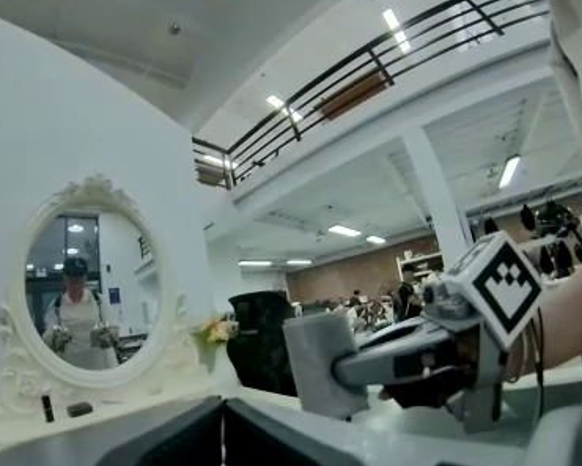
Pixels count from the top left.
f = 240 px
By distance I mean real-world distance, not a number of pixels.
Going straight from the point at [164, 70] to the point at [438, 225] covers 5.0m.
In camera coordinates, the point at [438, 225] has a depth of 2.1m.
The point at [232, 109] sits 4.6m from the camera.
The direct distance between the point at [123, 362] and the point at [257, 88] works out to 4.9m.
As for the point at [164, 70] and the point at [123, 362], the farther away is the point at [164, 70].
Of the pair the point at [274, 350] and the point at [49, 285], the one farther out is the point at [274, 350].
